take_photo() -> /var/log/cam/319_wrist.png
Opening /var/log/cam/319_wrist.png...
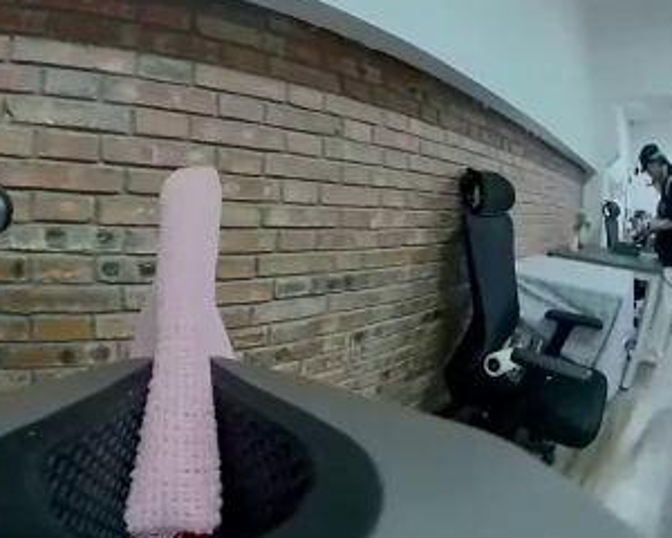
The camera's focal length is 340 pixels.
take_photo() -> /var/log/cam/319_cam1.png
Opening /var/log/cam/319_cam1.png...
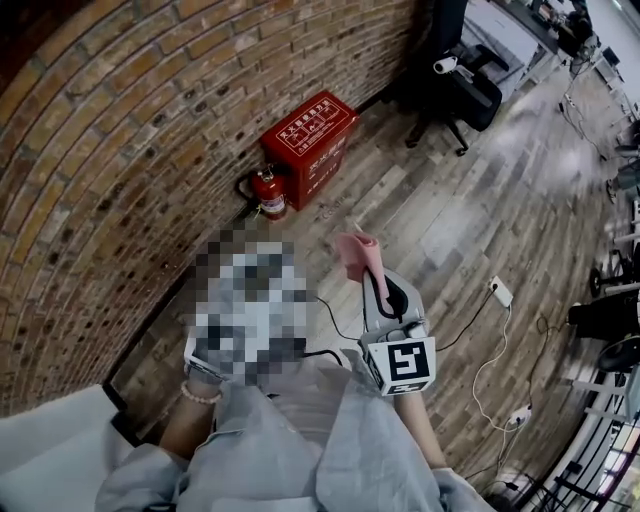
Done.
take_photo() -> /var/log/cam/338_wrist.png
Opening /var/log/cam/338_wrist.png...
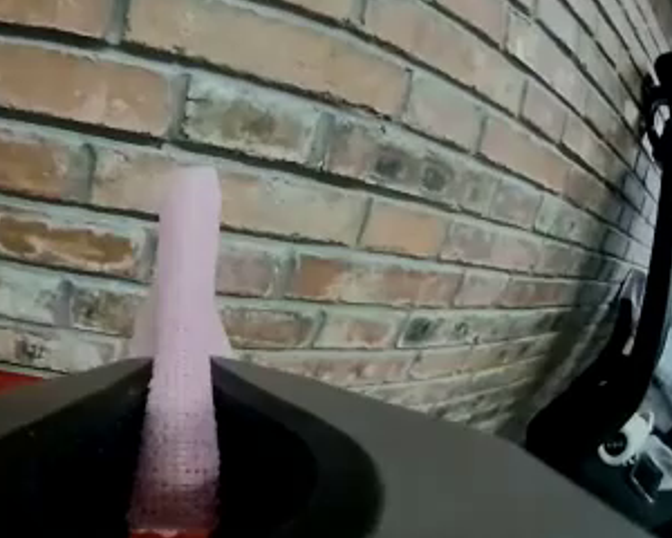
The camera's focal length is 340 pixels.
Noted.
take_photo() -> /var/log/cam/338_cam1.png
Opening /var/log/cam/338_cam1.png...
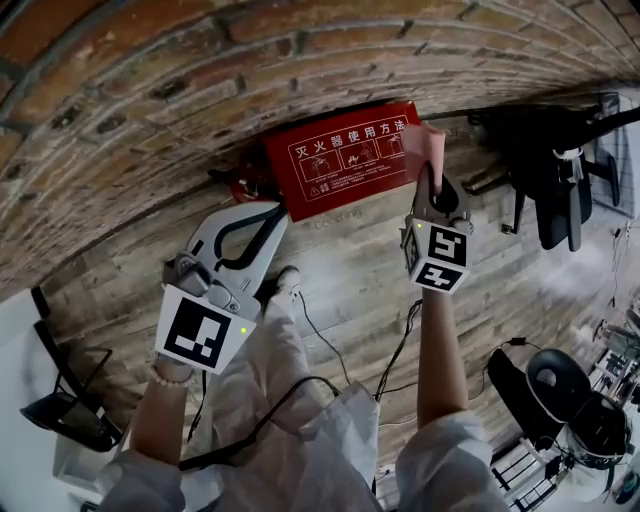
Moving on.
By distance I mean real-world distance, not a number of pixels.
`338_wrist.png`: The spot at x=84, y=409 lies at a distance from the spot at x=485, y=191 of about 433 mm.
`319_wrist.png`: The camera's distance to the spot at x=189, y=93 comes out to 577 mm.
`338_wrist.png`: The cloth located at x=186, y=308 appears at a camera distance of 88 mm.
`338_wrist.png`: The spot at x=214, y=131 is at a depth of 219 mm.
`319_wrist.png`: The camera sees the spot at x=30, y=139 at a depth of 384 mm.
